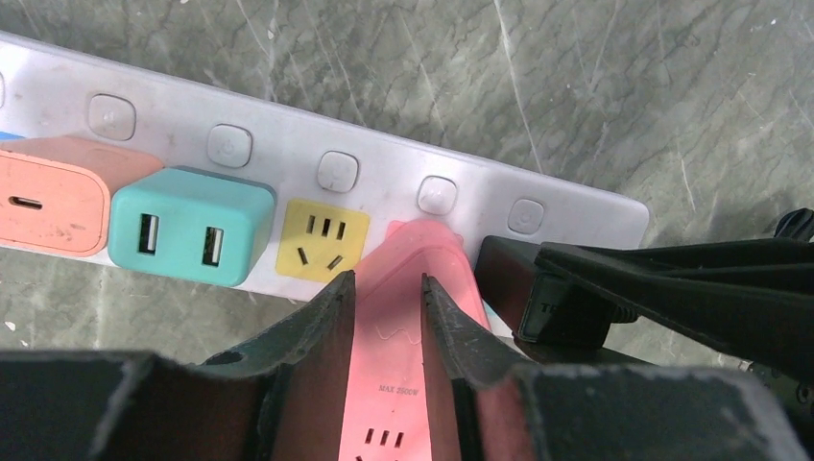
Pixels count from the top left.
Q: With col = int(2 * x / width), which index would the white power strip get, column 1 or column 0?
A: column 0
Q: A horizontal line sweeps up the photo from the bottom edge. Which of the white power strip or the yellow power block at (x=323, y=230) does it touch first?
A: the yellow power block
